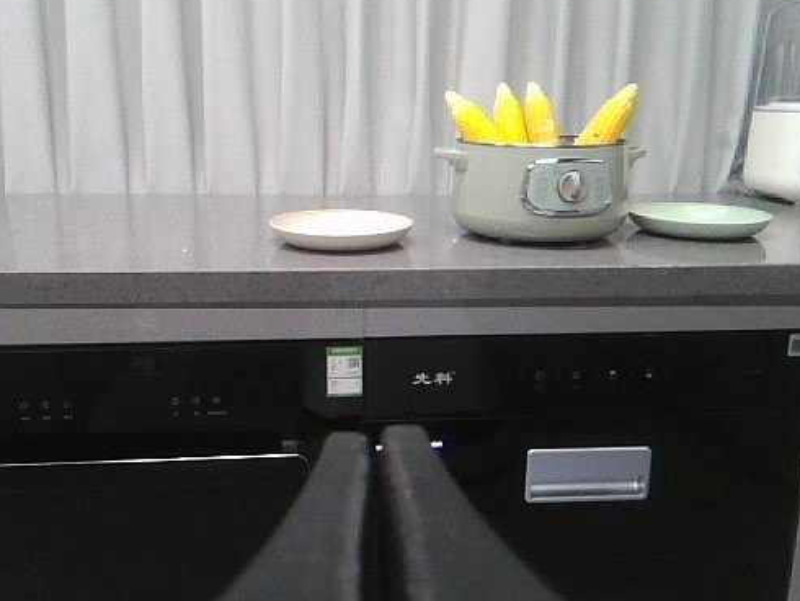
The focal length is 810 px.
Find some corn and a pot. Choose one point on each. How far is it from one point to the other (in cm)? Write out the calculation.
Corn: at (606, 128), depth ≈ 111.8 cm
Pot: at (562, 191), depth ≈ 102.5 cm
Gap across the image ≈ 12.7 cm
Depth gap = 111.8 − 102.5 = 9.3 cm
Distance = √(gap across the image² + depth gap²) = √(12.7² + 9.3²) = 15.7 cm
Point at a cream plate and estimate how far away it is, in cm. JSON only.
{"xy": [689, 221], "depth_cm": 111.3}
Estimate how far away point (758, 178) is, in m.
1.509
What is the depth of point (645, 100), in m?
1.574
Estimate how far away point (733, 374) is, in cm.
103.5
